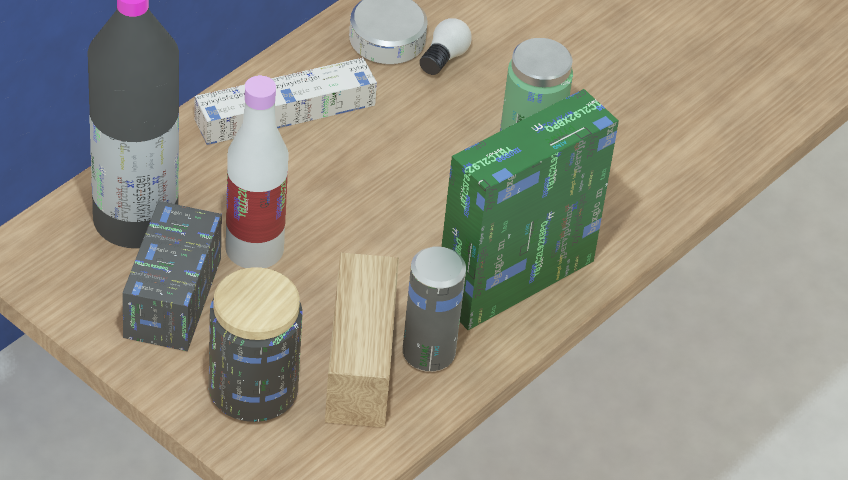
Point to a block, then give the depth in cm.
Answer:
(361, 340), 252.0 cm

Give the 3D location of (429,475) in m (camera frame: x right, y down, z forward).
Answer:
(0.007, 0.305, 3.407)

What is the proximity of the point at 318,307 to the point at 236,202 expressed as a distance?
0.137 m

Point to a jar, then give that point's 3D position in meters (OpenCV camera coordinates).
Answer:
[254, 344], at (-0.158, 0.098, 2.453)

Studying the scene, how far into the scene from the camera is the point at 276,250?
2669 mm

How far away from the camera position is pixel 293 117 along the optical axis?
280.9 centimetres

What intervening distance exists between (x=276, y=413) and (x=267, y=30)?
3.672 ft

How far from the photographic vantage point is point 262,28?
354.6cm

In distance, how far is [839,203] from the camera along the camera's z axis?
12.434 ft

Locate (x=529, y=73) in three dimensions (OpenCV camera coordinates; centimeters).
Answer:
(10.9, -17.1, 270.6)

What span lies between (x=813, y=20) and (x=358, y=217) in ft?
2.016

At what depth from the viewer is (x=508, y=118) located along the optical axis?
276.5cm

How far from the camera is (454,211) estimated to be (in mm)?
2557

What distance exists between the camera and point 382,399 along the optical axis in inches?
99.07

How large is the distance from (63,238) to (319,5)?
3.347 feet

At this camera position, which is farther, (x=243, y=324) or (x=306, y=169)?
(x=306, y=169)

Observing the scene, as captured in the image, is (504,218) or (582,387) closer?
(504,218)

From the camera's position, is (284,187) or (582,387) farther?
(582,387)

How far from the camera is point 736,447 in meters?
3.474
